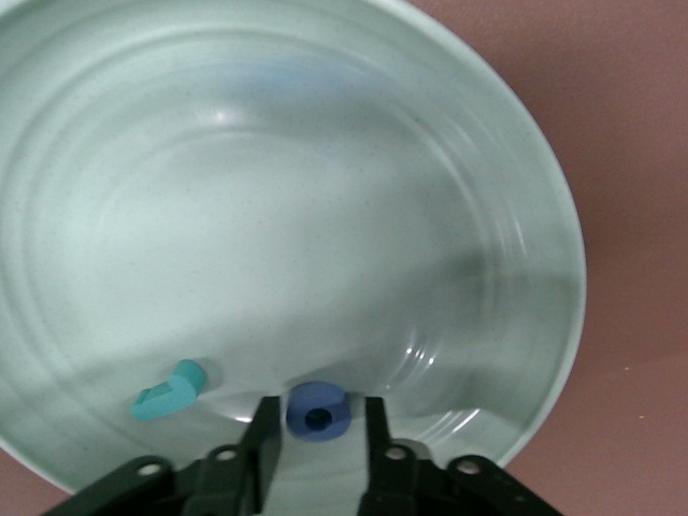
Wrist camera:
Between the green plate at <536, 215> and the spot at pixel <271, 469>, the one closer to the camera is the green plate at <536, 215>.
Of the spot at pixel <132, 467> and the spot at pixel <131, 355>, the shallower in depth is the spot at pixel <132, 467>.
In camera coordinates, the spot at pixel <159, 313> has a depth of 14.4 cm.
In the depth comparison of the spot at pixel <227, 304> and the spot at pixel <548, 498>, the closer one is the spot at pixel <227, 304>.
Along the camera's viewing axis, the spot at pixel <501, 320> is 13.5 cm out.
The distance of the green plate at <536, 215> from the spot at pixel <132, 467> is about 12.5 cm.
